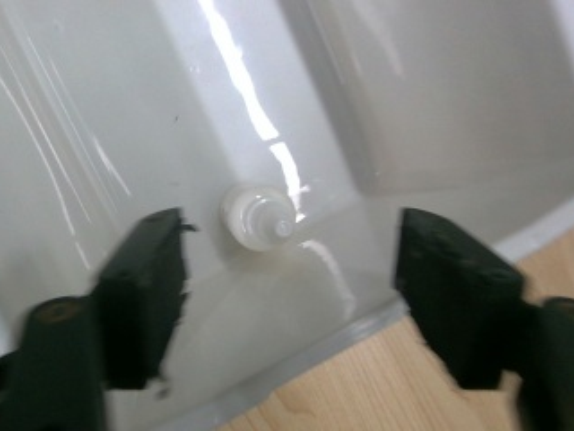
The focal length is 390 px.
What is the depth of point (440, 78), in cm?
17.6
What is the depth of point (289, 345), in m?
0.114
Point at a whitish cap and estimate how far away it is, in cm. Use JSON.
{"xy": [259, 218], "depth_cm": 20.1}
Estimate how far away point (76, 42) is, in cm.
20.4
